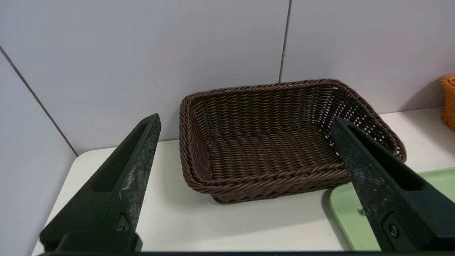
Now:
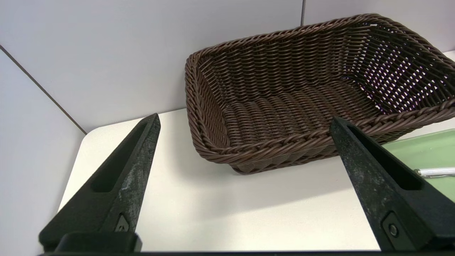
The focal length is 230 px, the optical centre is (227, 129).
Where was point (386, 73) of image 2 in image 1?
hidden
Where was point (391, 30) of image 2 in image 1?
[347, 94]
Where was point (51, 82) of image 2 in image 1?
[56, 107]
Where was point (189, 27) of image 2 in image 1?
[187, 74]
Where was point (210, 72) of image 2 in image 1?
[201, 112]
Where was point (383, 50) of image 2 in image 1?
[342, 109]
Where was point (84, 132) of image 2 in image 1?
[76, 154]
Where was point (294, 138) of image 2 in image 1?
[266, 177]
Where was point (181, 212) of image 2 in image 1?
[163, 235]
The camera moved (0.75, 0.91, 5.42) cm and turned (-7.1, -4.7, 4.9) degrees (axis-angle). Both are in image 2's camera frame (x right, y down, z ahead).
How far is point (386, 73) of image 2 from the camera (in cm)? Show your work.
Same point in image 1: hidden, so can't triangulate
Estimated depth ≈ 32.3 cm
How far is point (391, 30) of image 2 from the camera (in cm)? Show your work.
Same point in image 1: (347, 94)
Lens distortion: small
Corrected for the turn = (347, 94) rotated by (7.1, 4.7, -4.9) degrees = (371, 50)
Shift in x = 371 - 391 = -20 px
Pixels from centre = 371 - 227 = 144 px
Depth = (focal length × move right - pixels from centre × move ahead) / shift = (230 × 0.75 - 144 × 5.42) / (-20) = (172.5 - 780.48) / (-20) = -607.98 / (-20) = 30.4 cm
